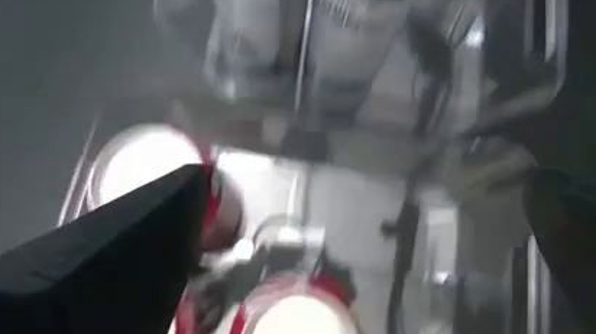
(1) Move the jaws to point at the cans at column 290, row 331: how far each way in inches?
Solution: 1.1 inches to the left, 4.4 inches down
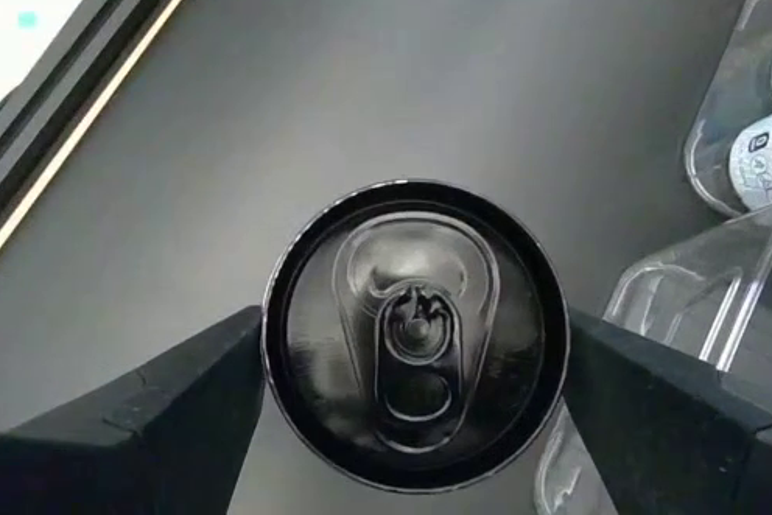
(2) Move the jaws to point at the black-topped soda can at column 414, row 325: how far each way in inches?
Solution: 0.1 inches to the left, 0.4 inches up
